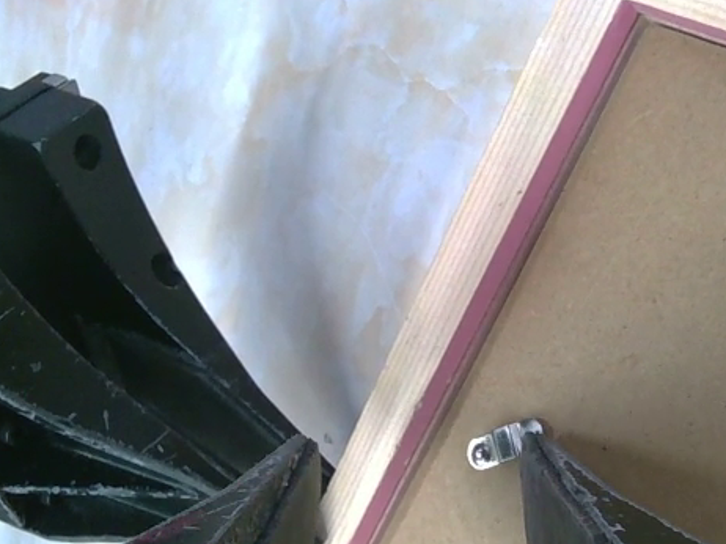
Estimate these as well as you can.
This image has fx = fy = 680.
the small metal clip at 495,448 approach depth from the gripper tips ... 0.6 cm
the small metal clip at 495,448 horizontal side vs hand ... right
